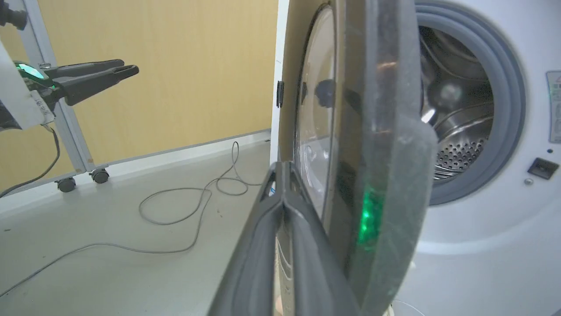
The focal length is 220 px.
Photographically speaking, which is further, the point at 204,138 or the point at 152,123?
the point at 204,138

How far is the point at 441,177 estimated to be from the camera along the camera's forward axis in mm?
342

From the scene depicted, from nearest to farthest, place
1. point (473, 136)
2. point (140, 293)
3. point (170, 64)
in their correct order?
point (473, 136) → point (140, 293) → point (170, 64)

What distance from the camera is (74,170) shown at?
0.839 m

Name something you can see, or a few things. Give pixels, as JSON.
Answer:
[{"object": "door", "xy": [377, 110]}]

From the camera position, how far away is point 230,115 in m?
1.183

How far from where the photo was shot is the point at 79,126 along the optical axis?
78.1 cm

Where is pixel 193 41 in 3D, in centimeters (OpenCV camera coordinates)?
(-36.6, -48.5, 90.4)

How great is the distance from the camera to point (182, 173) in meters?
1.007

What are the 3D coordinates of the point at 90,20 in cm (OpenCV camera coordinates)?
(-61.9, -44.3, 66.5)

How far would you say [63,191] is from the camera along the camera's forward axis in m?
0.834

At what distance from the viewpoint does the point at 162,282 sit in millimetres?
562

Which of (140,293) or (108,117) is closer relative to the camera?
(140,293)

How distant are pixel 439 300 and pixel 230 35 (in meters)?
1.158

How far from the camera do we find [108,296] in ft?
1.691

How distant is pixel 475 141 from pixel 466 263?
0.195 m

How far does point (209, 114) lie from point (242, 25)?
454 mm

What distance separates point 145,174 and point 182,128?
0.879 ft
